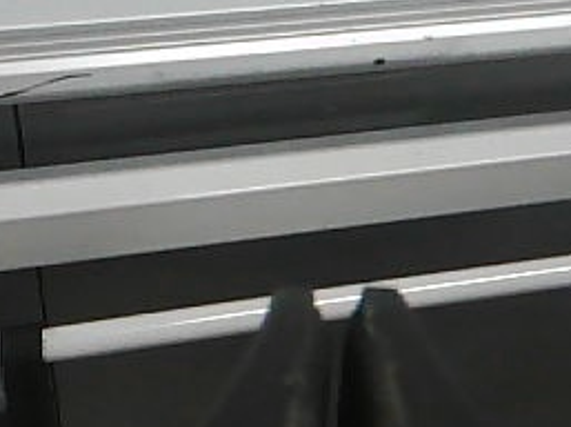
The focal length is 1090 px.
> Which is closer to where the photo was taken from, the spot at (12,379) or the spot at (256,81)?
the spot at (256,81)
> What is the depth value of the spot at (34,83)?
around 26.1 cm
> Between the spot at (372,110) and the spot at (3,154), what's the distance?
around 9.8 cm
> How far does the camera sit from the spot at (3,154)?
around 28.8 cm
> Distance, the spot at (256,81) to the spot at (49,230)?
around 6.7 cm
